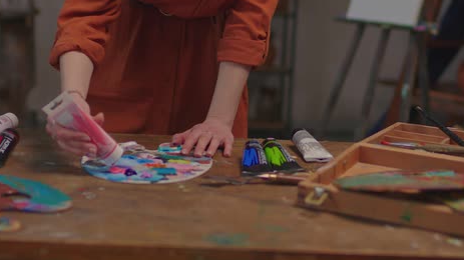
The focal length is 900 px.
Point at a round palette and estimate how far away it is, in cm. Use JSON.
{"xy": [150, 167], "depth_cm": 193.2}
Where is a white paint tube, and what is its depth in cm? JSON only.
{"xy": [310, 146], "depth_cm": 209.1}
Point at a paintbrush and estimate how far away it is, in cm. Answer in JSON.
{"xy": [257, 179], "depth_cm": 188.0}
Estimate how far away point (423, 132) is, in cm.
215.6
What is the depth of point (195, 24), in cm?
253.5
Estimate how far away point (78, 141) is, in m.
1.907
